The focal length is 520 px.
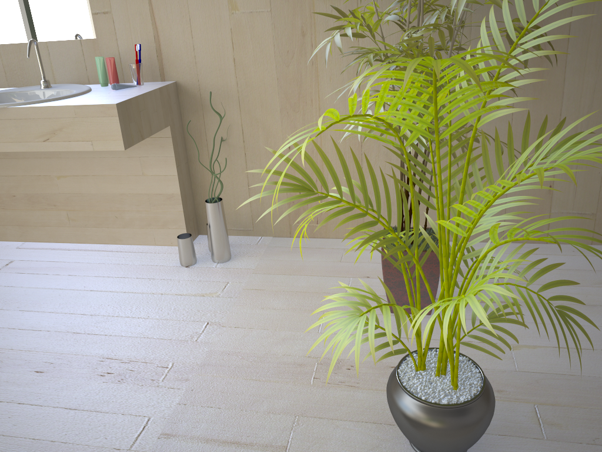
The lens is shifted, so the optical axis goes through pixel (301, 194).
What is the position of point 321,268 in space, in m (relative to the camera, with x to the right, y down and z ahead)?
(0.09, 0.32, 2.23)

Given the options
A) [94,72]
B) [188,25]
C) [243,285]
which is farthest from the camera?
[94,72]

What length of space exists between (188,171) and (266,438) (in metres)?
1.44

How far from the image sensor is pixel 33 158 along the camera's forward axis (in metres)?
2.52

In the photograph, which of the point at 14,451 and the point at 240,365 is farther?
the point at 240,365

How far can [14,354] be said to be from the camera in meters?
1.81

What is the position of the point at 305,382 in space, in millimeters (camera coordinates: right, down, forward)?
(15, 568, 1573)

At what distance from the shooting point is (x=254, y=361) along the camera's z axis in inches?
66.2

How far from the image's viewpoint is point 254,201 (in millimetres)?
2521

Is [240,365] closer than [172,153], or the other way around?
[240,365]

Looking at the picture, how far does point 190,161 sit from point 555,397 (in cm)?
179

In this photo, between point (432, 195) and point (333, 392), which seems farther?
point (333, 392)

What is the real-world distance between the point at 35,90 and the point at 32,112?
16.8 inches

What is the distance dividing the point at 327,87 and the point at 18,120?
1.24 m

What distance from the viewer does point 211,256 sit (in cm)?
235

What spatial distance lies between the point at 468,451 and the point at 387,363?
0.38 metres

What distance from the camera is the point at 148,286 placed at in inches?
86.2

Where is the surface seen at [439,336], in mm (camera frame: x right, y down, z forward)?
(462, 474, 1737)

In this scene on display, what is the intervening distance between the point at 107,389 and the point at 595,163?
6.66ft

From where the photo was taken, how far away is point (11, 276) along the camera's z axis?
2356 millimetres

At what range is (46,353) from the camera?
5.90 ft

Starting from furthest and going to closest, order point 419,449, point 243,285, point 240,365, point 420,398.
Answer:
point 243,285 → point 240,365 → point 419,449 → point 420,398

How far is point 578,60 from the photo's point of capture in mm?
2026
